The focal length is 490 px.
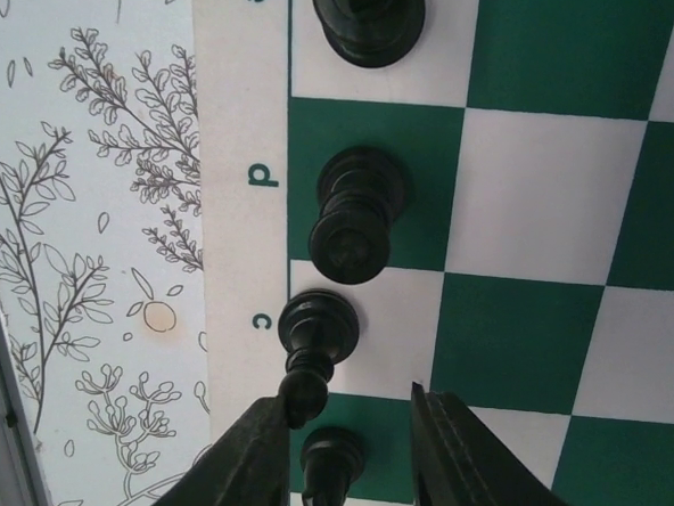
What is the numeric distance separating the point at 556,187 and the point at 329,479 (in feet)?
0.292

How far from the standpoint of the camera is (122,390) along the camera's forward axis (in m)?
0.139

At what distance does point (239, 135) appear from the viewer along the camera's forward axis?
0.107m

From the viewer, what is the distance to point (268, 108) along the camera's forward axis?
0.343ft

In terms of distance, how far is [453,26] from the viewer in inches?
3.72

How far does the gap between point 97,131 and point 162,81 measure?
20mm

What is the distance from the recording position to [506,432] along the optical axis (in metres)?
0.129

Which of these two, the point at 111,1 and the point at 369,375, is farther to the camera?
the point at 369,375

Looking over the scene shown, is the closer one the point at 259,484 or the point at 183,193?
the point at 259,484

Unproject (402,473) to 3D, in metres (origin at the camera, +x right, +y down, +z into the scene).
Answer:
(0.019, 0.062, 0.137)

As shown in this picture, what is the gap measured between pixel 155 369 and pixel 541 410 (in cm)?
10.3

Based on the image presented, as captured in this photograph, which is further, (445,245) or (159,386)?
(159,386)

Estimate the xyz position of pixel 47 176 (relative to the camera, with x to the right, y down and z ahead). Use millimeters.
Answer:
(-69, -18, 117)

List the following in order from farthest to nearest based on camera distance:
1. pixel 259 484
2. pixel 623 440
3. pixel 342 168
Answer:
1. pixel 623 440
2. pixel 342 168
3. pixel 259 484

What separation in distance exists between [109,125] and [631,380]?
0.454 feet

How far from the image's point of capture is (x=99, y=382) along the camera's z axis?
0.454ft

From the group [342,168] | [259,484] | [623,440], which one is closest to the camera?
[259,484]

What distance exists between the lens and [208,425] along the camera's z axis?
140 mm

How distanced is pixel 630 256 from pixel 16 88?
14.3 cm

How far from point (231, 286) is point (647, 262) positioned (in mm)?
97

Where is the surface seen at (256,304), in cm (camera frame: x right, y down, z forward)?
(-2.0, 1.3, 12.2)

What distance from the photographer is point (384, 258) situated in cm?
7.3

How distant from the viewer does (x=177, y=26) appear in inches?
3.99
